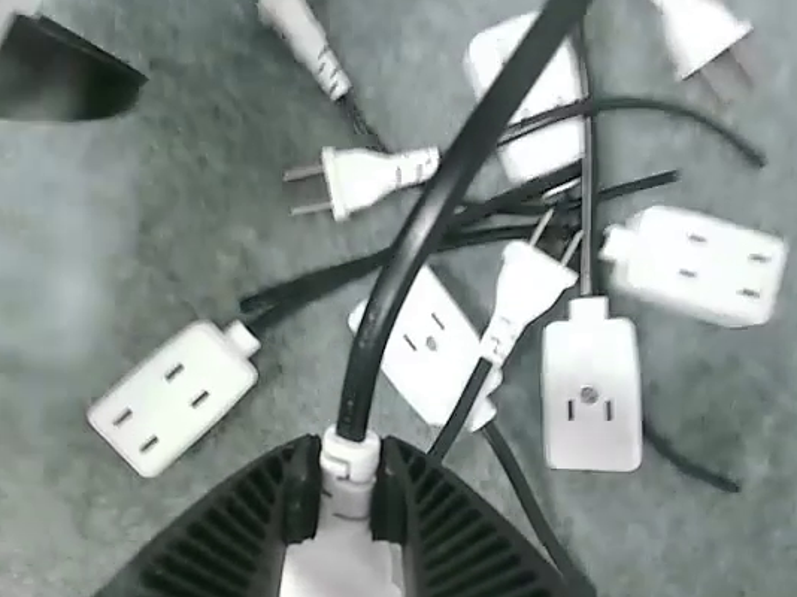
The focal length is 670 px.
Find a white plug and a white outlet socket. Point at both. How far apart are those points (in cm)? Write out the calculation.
White plug: pixel (700, 266), depth ≈ 22.1 cm
White outlet socket: pixel (432, 352), depth ≈ 22.2 cm
Difference across the image ≈ 9.2 cm
Depth difference = 22.2 - 22.1 = 0.1 cm
Distance = sqrt(difference across the image^2 + depth difference^2) = sqrt(9.2^2 + 0.1^2) = 9.2 cm
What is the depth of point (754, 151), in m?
0.239
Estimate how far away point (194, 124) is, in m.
0.235
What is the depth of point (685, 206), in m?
0.240
